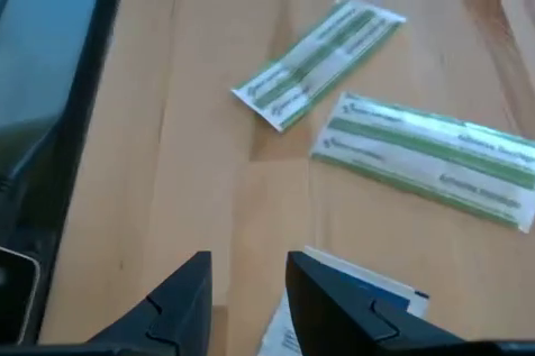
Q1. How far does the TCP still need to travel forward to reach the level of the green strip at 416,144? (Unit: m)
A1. 0.062 meters

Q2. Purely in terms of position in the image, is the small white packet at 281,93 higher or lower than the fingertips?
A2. higher

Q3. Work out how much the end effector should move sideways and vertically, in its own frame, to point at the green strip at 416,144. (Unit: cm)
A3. right: 7.5 centimeters / up: 2.4 centimeters

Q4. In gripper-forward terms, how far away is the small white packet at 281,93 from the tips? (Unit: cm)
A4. 10.2 centimeters

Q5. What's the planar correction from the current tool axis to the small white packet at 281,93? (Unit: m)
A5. right: 0.021 meters / up: 0.042 meters

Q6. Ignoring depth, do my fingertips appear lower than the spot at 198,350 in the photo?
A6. no

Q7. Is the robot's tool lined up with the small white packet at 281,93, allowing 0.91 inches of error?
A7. no

